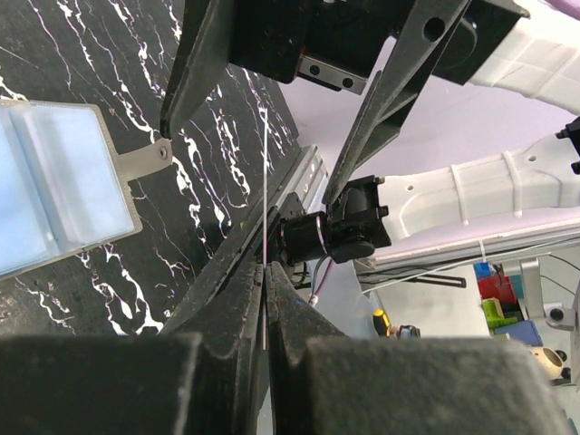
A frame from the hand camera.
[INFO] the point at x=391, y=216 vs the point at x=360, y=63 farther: the point at x=391, y=216
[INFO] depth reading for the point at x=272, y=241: 50.6 cm
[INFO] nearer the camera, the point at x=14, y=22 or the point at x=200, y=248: the point at x=14, y=22
